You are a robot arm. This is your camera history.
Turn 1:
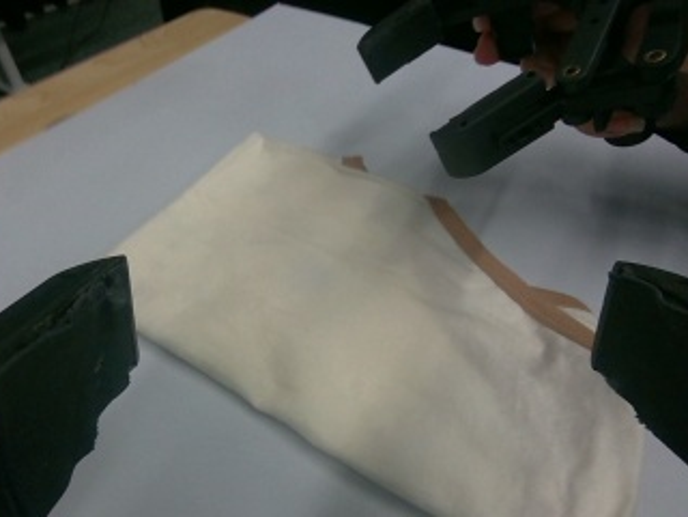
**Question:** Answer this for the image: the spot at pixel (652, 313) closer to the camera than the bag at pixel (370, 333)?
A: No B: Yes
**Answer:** B

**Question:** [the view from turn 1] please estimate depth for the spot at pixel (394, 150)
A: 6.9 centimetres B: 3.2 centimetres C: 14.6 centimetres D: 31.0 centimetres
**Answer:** D

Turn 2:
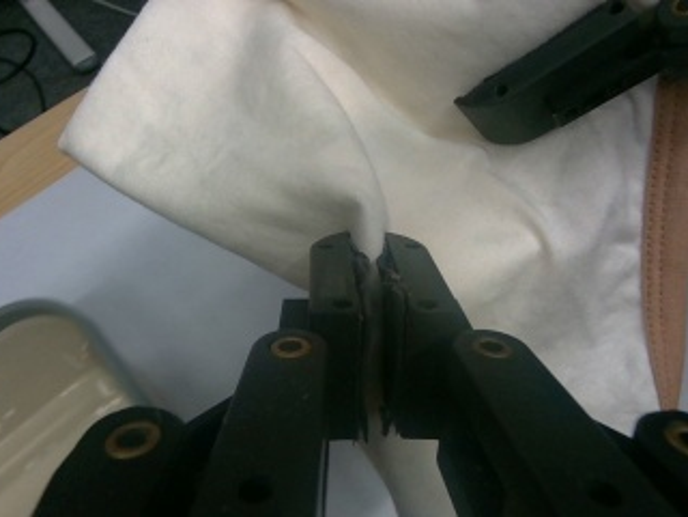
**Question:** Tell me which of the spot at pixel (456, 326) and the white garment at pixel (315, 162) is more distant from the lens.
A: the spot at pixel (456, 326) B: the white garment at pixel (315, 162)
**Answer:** B

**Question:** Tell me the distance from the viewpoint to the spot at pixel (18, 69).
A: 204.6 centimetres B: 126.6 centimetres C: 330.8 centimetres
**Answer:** B

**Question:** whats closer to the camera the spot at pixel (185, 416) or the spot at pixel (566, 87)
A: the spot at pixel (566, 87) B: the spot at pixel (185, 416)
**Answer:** A

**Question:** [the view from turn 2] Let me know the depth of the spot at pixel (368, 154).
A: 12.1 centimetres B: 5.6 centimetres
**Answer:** A

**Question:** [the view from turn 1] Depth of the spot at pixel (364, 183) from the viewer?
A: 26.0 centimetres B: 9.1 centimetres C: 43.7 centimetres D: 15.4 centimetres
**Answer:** A

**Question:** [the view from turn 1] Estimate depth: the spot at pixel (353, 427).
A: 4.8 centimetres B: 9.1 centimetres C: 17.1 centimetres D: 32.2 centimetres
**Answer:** C

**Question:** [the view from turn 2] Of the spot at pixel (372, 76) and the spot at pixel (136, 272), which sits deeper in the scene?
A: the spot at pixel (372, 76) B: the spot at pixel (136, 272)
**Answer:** B

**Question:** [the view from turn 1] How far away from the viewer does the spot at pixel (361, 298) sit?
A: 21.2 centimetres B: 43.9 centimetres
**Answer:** A

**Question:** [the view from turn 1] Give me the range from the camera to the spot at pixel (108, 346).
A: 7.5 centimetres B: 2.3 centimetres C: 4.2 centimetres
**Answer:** A

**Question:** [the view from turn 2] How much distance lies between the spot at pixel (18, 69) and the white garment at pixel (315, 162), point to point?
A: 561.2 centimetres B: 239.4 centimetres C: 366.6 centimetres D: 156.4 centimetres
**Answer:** D

